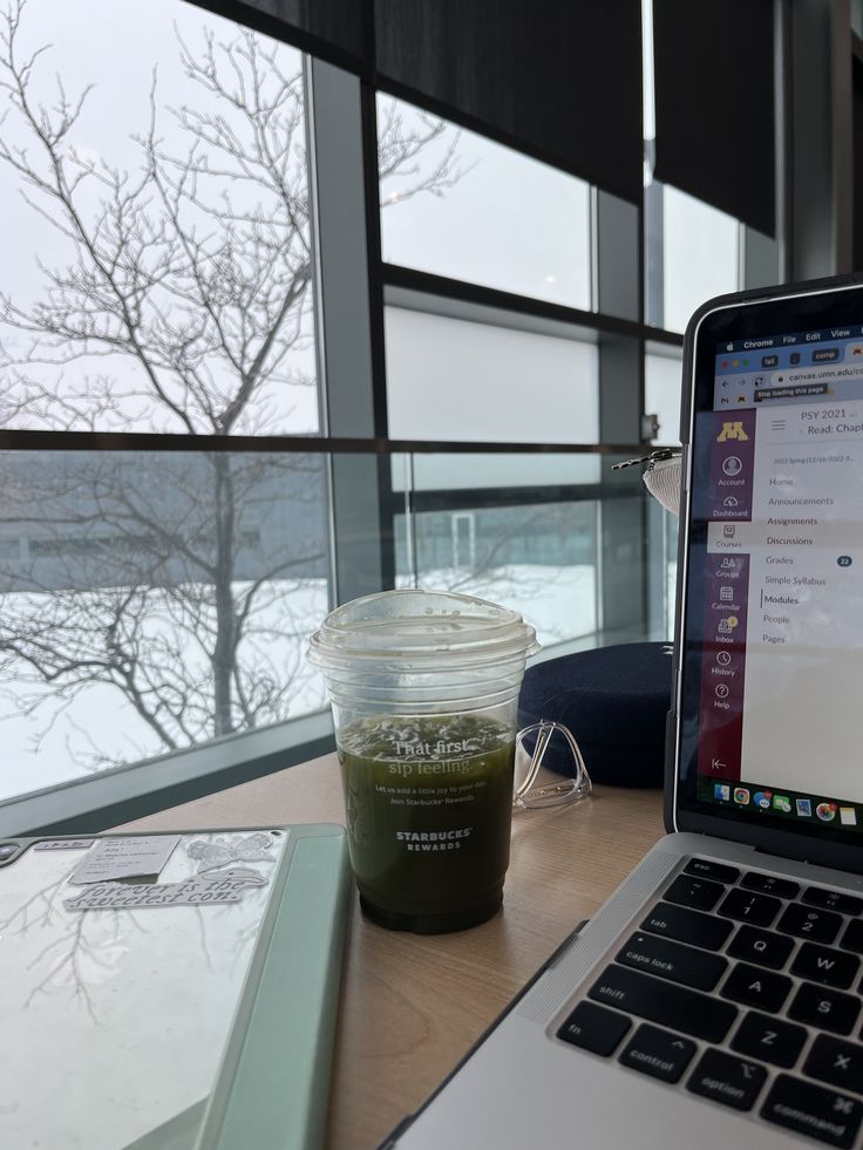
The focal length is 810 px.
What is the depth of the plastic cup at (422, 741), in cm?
42.0
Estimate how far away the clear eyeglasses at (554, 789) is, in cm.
61.4
